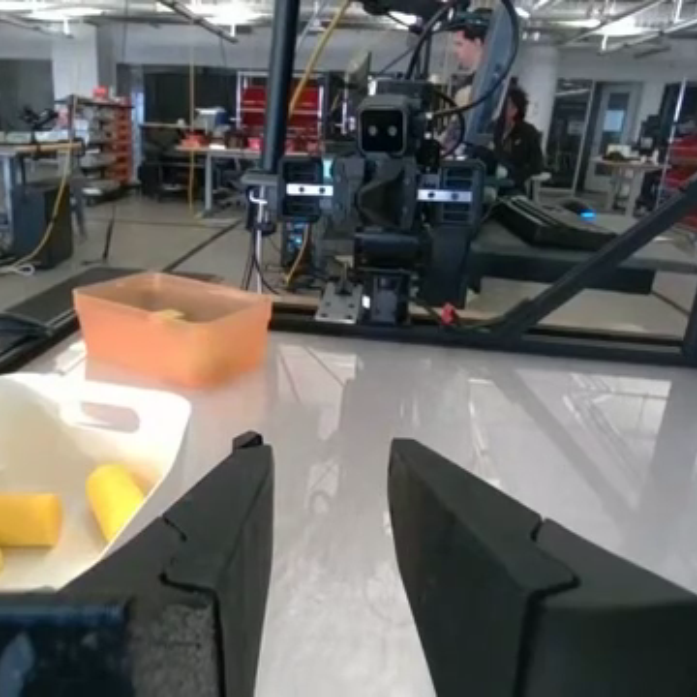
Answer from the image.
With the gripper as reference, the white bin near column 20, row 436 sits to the left.
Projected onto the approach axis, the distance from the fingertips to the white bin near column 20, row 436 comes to 11 in.
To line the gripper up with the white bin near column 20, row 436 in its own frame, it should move 7 in left and 5 in down.
